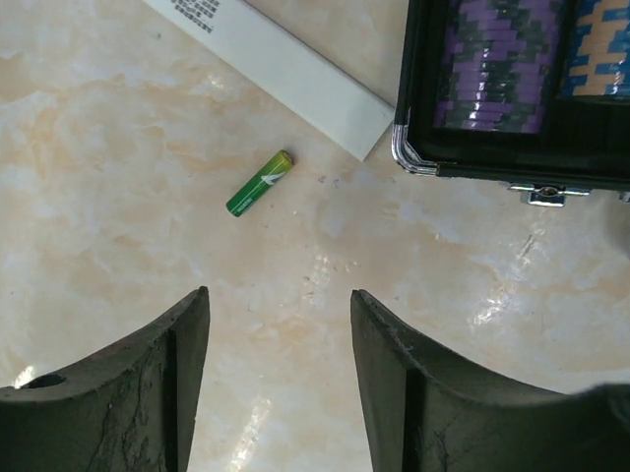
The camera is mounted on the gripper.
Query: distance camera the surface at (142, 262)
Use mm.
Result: 256 mm
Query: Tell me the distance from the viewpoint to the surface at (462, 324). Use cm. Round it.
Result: 22 cm
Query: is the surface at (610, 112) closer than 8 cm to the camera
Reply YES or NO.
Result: NO
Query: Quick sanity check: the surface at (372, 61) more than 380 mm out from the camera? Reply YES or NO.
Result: NO
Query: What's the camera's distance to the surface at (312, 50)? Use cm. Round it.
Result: 21 cm
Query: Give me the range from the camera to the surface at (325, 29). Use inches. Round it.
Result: 8 in
